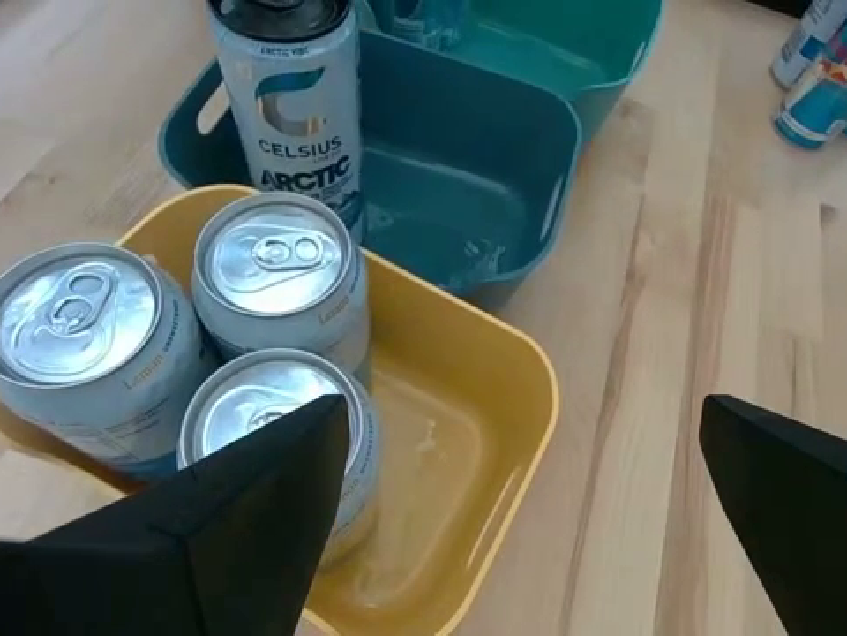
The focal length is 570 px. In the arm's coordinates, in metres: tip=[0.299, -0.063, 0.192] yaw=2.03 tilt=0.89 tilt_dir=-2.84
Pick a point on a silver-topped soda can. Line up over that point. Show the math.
Silver-topped soda can: at (87, 338)
Spot straight below the gripper: (432, 563)
Offset right in the image ≈ -0.127 m
Offset up in the image ≈ 0.050 m
Image right, in the arm's axes = (cos(yaw), sin(yaw)) = (cos(2.03), sin(2.03)) = (-0.443, 0.896)
Image up, in the arm's axes = (-sin(yaw), cos(yaw)) = (-0.896, -0.443)
Move = offset right × image right + offset up × image up = -0.127 × (-0.443, 0.896) + 0.050 × (-0.896, -0.443) = (0.011, -0.136) m
Goal = tip + move = (0.299, -0.063) + (0.011, -0.136) = (0.310, -0.199) m
Distance to move = √(0.011² + (-0.136)²) = 0.136 m
Lined up to begin with (within 0.02 m)? 0.136 ≥ 0.02, so no
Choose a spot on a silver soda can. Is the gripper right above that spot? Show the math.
Silver soda can: at (288, 45)
Spot straight below the gripper: (432, 563)
Offset right in the image ≈ -0.078 m
Offset up in the image ≈ 0.161 m
Image right, in the arm's axes = (cos(yaw), sin(yaw)) = (cos(2.03), sin(2.03)) = (-0.443, 0.896)
Image up, in the arm's axes = (-sin(yaw), cos(yaw)) = (-0.896, -0.443)
Move = offset right × image right + offset up × image up = -0.078 × (-0.443, 0.896) + 0.161 × (-0.896, -0.443) = (-0.110, -0.141) m
Goal = tip + move = (0.299, -0.063) + (-0.110, -0.141) = (0.189, -0.204) m
Distance to move = √((-0.110)² + (-0.141)²) = 0.179 m
Lined up (within 0.02 m)? 0.179 ≥ 0.02, so no
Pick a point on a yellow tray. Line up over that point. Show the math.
Yellow tray: at (464, 380)
Spot straight below the gripper: (432, 563)
Offset right in the image ≈ 0.010 m
Offset up in the image ≈ 0.085 m
Image right, in the arm's axes = (cos(yaw), sin(yaw)) = (cos(2.03), sin(2.03)) = (-0.443, 0.896)
Image up, in the arm's axes = (-sin(yaw), cos(yaw)) = (-0.896, -0.443)
Move = offset right × image right + offset up × image up = 0.010 × (-0.443, 0.896) + 0.085 × (-0.896, -0.443) = (-0.081, -0.029) m
Goal = tip + move = (0.299, -0.063) + (-0.081, -0.029) = (0.218, -0.092) m
Distance to move = √((-0.081)² + (-0.029)²) = 0.086 m
Lined up to begin with (within 0.02 m)? 0.086 ≥ 0.02, so no
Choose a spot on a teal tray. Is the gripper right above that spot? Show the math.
Teal tray: at (472, 133)
Spot straight below the gripper: (432, 563)
Offset right in the image ≈ 0.010 m
Offset up in the image ≈ 0.256 m
Image right, in the arm's axes = (cos(yaw), sin(yaw)) = (cos(2.03), sin(2.03)) = (-0.443, 0.896)
Image up, in the arm's axes = (-sin(yaw), cos(yaw)) = (-0.896, -0.443)
Move = offset right × image right + offset up × image up = 0.010 × (-0.443, 0.896) + 0.256 × (-0.896, -0.443) = (-0.234, -0.104) m
Goal = tip + move = (0.299, -0.063) + (-0.234, -0.104) = (0.065, -0.167) m
Distance to move = √((-0.234)² + (-0.104)²) = 0.256 m
Lined up (within 0.02 m)? 0.256 ≥ 0.02, so no
